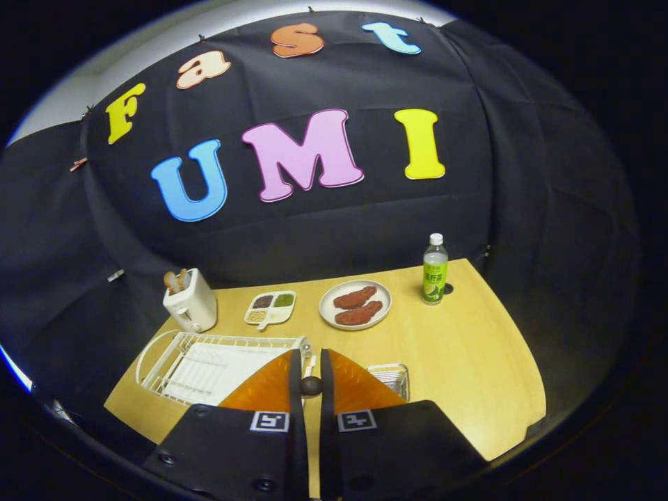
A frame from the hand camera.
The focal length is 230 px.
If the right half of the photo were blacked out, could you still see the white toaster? Yes
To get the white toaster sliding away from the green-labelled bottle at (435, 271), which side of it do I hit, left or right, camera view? Right
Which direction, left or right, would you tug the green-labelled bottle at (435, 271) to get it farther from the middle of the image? Right
